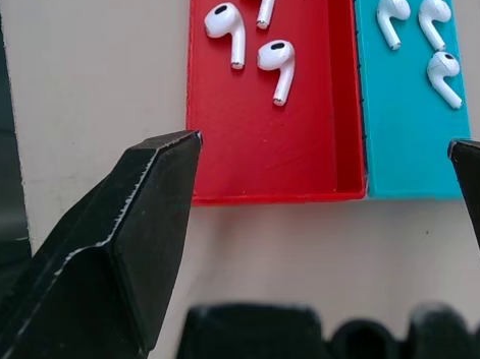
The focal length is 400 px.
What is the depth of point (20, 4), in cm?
18.5
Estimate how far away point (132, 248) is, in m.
0.06
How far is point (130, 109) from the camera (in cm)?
18.3
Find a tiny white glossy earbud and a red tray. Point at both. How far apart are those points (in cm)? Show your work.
Tiny white glossy earbud: pixel (224, 20), depth ≈ 18.8 cm
Red tray: pixel (267, 153), depth ≈ 18.7 cm
Offset in the image plane ≈ 6.5 cm
Depth offset = 18.8 - 18.7 = 0.1 cm
Total distance = √(offset in the image plane² + depth offset²) = √(6.5² + 0.1²) = 6.5 cm
